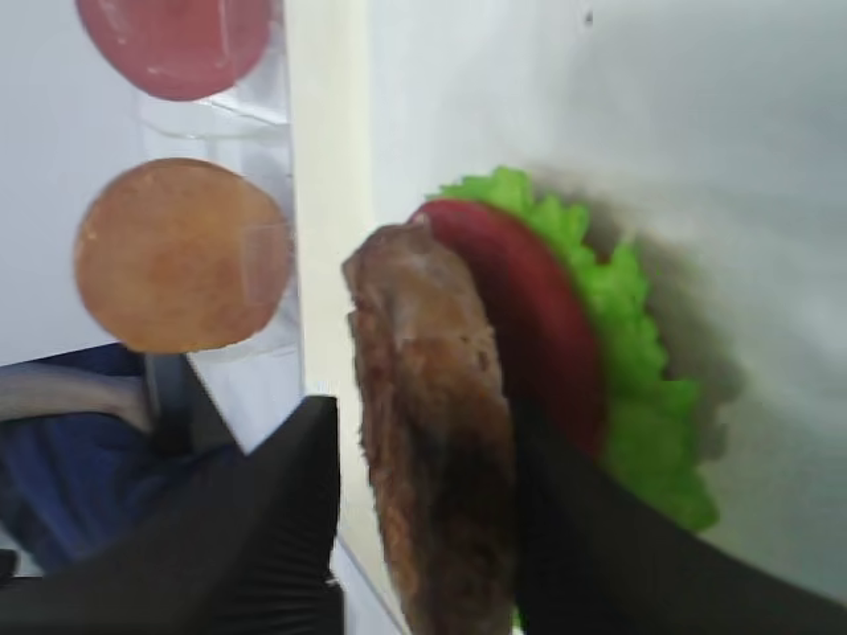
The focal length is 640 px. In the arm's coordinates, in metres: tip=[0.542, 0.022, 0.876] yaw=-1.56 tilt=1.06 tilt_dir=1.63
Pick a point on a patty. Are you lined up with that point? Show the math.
Patty: pixel (429, 435)
Going straight down, the gripper lands at: (524, 397)
Offset right in the image ≈ 0.013 m, ignoring height (the point only appears left of the landing spot because of the viewpoint)
Offset up in the image ≈ 0.010 m, ignoring height (the point only appears below the landing spot because of the viewpoint)
Image right, in the arm's axes = (cos(yaw), sin(yaw)) = (cos(-1.56), sin(-1.56)) = (0.011, -1.000)
Image up, in the arm's axes = (-sin(yaw), cos(yaw)) = (1.000, 0.011)
Move = offset right × image right + offset up × image up = 0.013 × (0.011, -1.000) + 0.010 × (1.000, 0.011) = (0.010, -0.013) m
New position = tip + move = (0.542, 0.022) + (0.010, -0.013) = (0.552, 0.009) m
Distance to move = √(0.010² + (-0.013)²) = 0.016 m
Lined up (within 0.02 m)? 0.016 < 0.02, so yes
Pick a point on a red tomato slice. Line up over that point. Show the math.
Red tomato slice: pixel (531, 316)
Going straight down, the gripper lands at: (524, 397)
Offset right in the image ≈ -0.002 m
Offset up in the image ≈ 0.017 m
Image right, in the arm's axes = (cos(yaw), sin(yaw)) = (cos(-1.56), sin(-1.56)) = (0.011, -1.000)
Image up, in the arm's axes = (-sin(yaw), cos(yaw)) = (1.000, 0.011)
Move = offset right × image right + offset up × image up = -0.002 × (0.011, -1.000) + 0.017 × (1.000, 0.011) = (0.017, 0.002) m
New position = tip + move = (0.542, 0.022) + (0.017, 0.002) = (0.559, 0.024) m
Distance to move = √(0.017² + 0.002²) = 0.017 m
Lined up already (within 0.02 m)? 0.017 < 0.02, so yes
